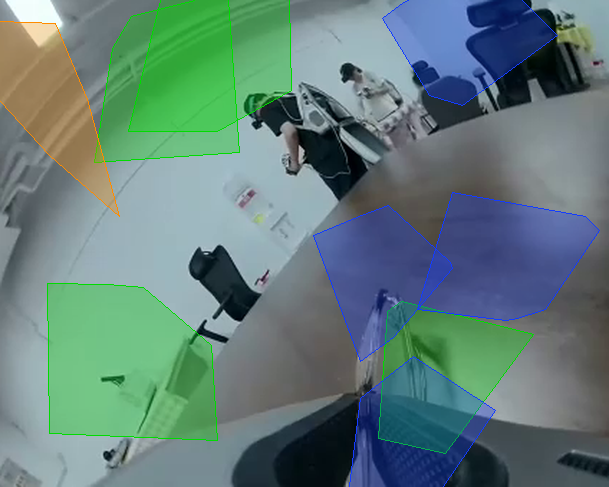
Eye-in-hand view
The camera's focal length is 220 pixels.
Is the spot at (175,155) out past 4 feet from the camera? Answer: yes
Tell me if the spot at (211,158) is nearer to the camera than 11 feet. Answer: yes
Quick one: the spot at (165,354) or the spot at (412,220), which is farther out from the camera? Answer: spot at (165,354)
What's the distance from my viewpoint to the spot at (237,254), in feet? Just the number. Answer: 7.2
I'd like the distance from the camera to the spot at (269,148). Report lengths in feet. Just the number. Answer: 7.6
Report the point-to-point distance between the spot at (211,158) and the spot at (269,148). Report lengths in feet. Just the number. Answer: 1.9
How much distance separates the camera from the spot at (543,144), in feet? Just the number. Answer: 0.5
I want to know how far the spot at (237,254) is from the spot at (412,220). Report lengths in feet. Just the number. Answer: 6.9
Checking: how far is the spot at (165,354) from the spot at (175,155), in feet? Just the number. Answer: 6.3
